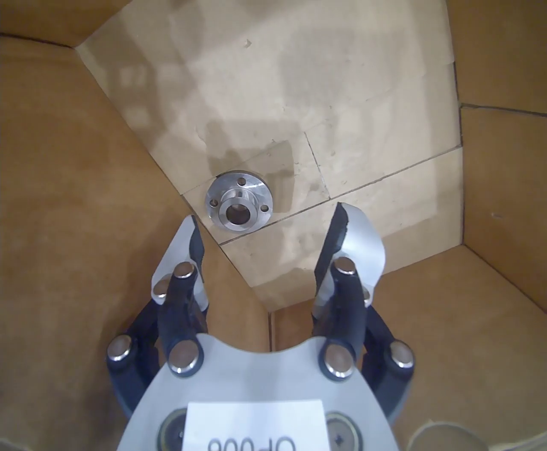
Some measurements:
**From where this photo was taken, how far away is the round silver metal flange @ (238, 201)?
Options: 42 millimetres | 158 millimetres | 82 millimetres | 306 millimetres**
158 millimetres

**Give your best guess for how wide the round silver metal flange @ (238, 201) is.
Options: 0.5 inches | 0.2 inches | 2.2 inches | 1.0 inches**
2.2 inches

